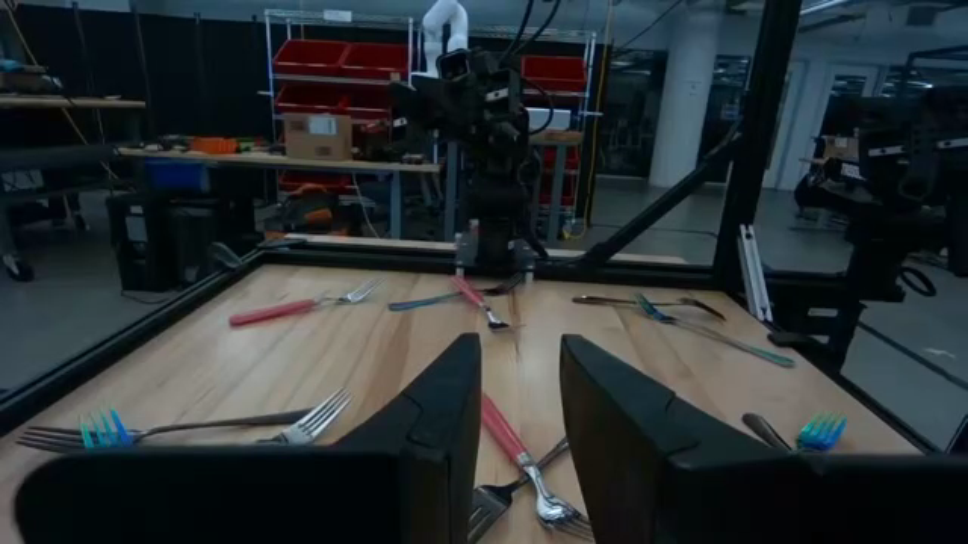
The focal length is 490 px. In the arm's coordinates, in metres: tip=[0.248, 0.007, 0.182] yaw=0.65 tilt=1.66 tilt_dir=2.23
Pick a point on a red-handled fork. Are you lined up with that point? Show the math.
Red-handled fork: pixel (560, 516)
Going straight down, the gripper lands: below the image
Gap right in the image ≈ 0.050 m
Gap up in the image ≈ 0.164 m
Image right, in the arm's axes = (cos(yaw), sin(yaw)) = (cos(0.65), sin(0.65)) = (0.796, 0.605)
Image up, in the arm's axes = (-sin(yaw), cos(yaw)) = (-0.605, 0.796)
Move = gap right × image right + gap up × image up = 0.050 × (0.796, 0.605) + 0.164 × (-0.605, 0.796) = (-0.059, 0.161) m
Goal = tip + move = (0.248, 0.007) + (-0.059, 0.161) = (0.189, 0.168) m
Length of the move = √((-0.059)² + 0.161²) = 0.171 m
Lined up (within 0.02 m)? 0.171 ≥ 0.02, so no
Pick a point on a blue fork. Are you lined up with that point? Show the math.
Blue fork: pixel (106, 435)
Going straight down, the gripper lands: below the image
Gap right in the image ≈ -0.283 m
Gap up in the image ≈ 0.215 m
Image right, in the arm's axes = (cos(yaw), sin(yaw)) = (cos(0.65), sin(0.65)) = (0.796, 0.605)
Image up, in the arm's axes = (-sin(yaw), cos(yaw)) = (-0.605, 0.796)
Move = gap right × image right + gap up × image up = -0.283 × (0.796, 0.605) + 0.215 × (-0.605, 0.796) = (-0.355, 0.000) m
Goal = tip + move = (0.248, 0.007) + (-0.355, 0.000) = (-0.107, 0.007) m
Length of the move = √((-0.355)² + 0.000²) = 0.355 m
Lined up (within 0.02 m)? 0.355 ≥ 0.02, so no
